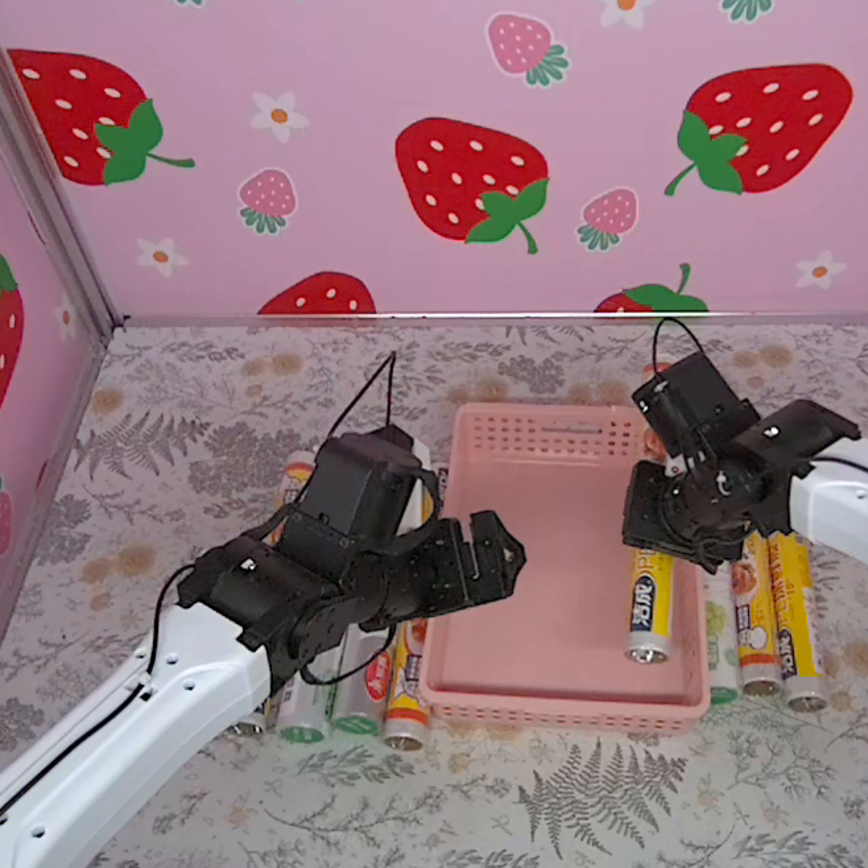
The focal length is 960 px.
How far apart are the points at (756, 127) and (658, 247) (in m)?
0.19
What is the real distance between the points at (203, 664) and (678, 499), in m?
0.38
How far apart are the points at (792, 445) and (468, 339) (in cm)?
65.3
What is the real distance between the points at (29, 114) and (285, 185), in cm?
27.4
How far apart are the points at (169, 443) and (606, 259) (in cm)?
56.9
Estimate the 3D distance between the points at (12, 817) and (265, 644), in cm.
13.9
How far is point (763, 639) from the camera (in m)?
0.92
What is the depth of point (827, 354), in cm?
121.0
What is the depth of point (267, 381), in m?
1.18
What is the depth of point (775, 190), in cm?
112.1
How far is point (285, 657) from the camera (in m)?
0.55
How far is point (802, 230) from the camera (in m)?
1.17
